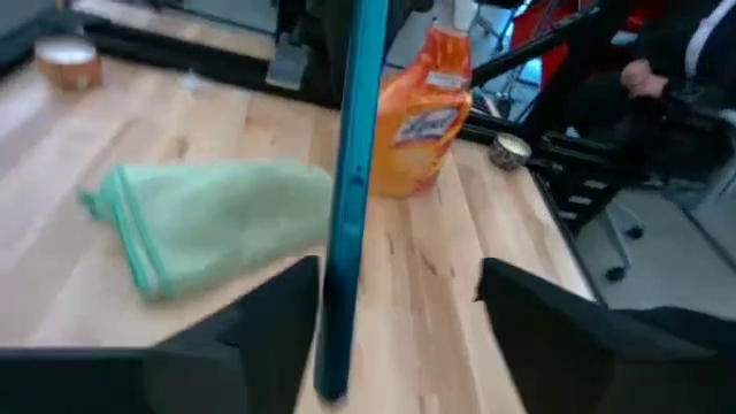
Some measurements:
Looking down the gripper's axis, the fingertips are behind the green microfiber cloth at (208, 220) by 20.9 centimetres.
